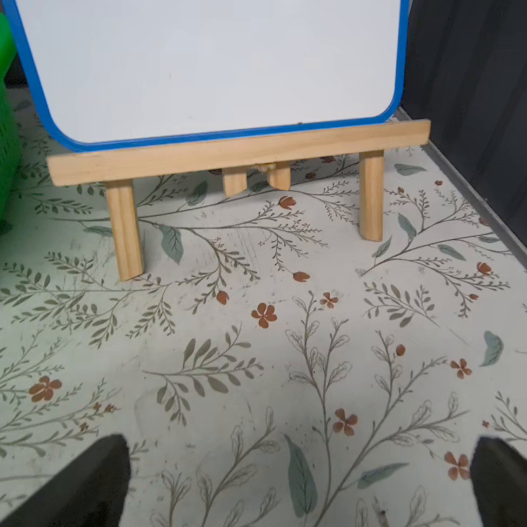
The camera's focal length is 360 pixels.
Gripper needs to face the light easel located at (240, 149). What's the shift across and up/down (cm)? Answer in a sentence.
Translate 4.0 cm to the left and 4.2 cm up.
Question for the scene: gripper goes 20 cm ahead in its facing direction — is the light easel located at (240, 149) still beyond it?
no
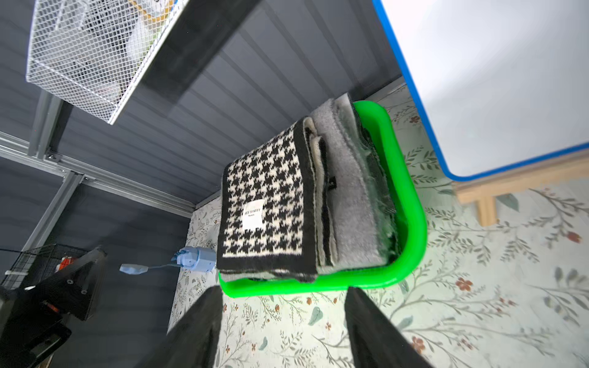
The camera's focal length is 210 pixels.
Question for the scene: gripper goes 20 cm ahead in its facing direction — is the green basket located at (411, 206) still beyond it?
no
